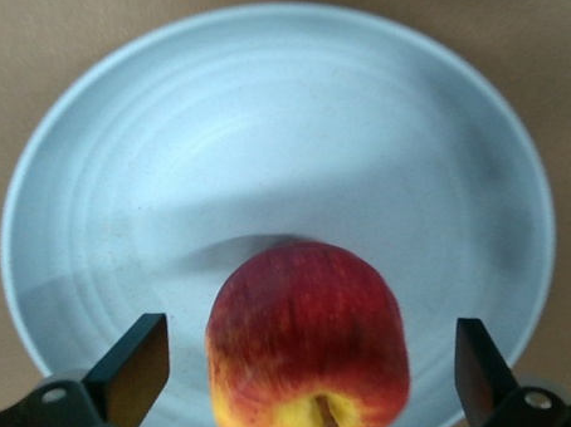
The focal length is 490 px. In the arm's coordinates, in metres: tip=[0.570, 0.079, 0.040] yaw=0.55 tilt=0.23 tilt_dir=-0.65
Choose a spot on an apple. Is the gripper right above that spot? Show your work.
Apple: pixel (307, 348)
Going straight down, the gripper lands at: (313, 346)
Offset right in the image ≈ -0.001 m
Offset up in the image ≈ 0.014 m
Image right, in the arm's axes = (cos(yaw), sin(yaw)) = (cos(0.55), sin(0.55)) = (0.853, 0.523)
Image up, in the arm's axes = (-sin(yaw), cos(yaw)) = (-0.523, 0.853)
Move = offset right * image right + offset up * image up = -0.001 * (0.853, 0.523) + 0.014 * (-0.523, 0.853) = (-0.008, 0.011) m
Goal = tip + move = (0.570, 0.079) + (-0.008, 0.011) = (0.562, 0.090) m
Length of the move = sqrt((-0.008)^2 + 0.011^2) = 0.014 m
Lined up (within 0.02 m)? 0.014 < 0.02, so yes
